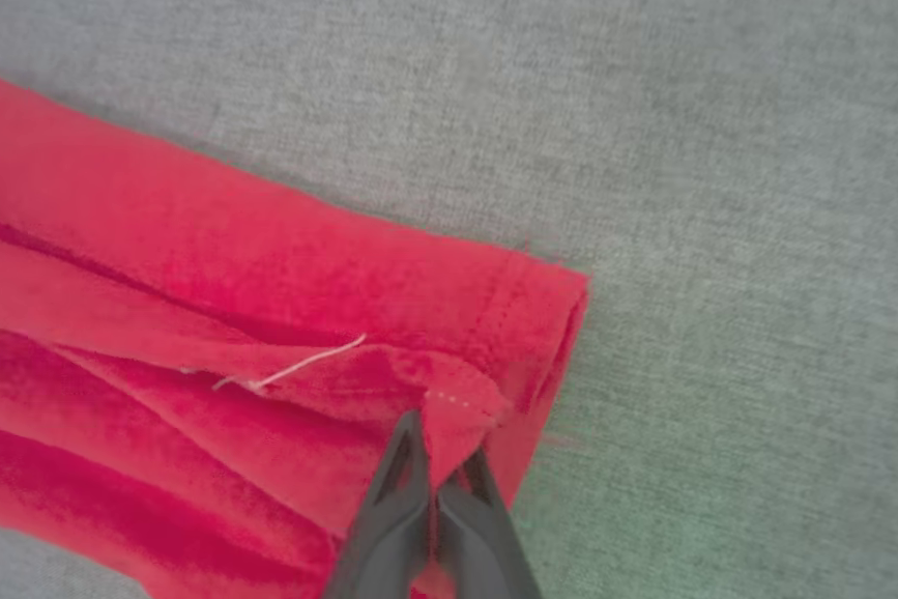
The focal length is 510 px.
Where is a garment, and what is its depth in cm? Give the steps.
Location: (36, 271)
Opposite edges: (50, 541), (180, 149)
Span in pixels = √((180 - 50)² + (541 - 149)²) = 413 px
Real span ≈ 11.0 cm
Depth = focal length × real span / span in pixels = 510 × 11.0 / 413 = 13.6 cm
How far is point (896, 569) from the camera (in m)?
0.104
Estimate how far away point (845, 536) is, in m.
0.106
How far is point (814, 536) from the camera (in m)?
0.107
